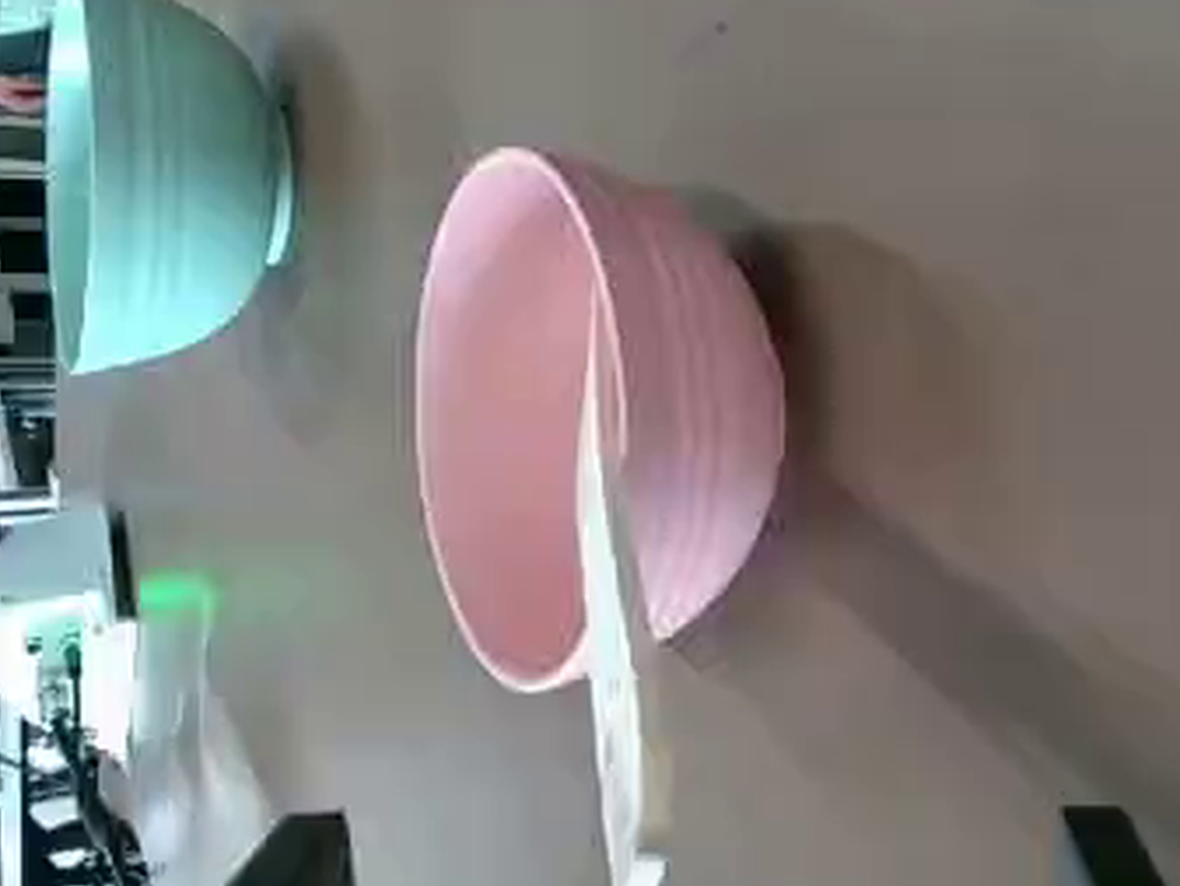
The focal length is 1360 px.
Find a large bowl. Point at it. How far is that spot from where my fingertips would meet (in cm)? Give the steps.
Where the fingertips would meet: pixel (714, 824), depth ≈ 15.6 cm
Large bowl: pixel (166, 134), depth ≈ 60.4 cm
Forward = object depth - fingertip depth = 60.4 - 15.6 = 44.8 cm
Right of the fingertips ≈ -27.0 cm
Down from the fingertips ≈ -15.0 cm
Straight-line distance = sqrt(forward^2 + right^2 + down^2) = sqrt(44.8^2 + (-27.0)^2 + (-15.0)^2) = 54.4 cm
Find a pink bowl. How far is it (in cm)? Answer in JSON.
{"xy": [547, 236], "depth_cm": 33.3}
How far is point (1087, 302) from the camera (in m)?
0.232
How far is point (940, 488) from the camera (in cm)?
26.5
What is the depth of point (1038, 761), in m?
0.245
